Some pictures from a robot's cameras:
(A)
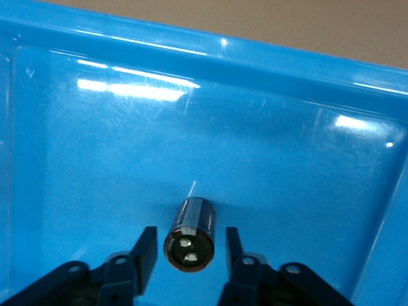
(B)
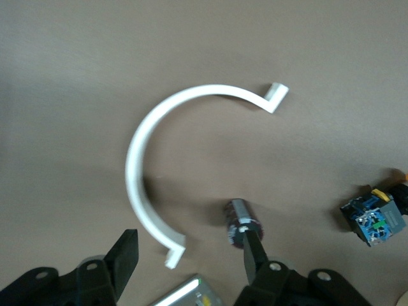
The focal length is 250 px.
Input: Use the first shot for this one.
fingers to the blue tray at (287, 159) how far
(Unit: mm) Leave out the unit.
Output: 91
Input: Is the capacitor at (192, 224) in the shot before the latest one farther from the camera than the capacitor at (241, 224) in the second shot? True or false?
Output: False
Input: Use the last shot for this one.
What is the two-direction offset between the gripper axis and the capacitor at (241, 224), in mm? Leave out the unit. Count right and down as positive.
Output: 39, -4
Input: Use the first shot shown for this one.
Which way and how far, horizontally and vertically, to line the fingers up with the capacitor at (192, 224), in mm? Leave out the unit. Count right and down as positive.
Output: 2, -24
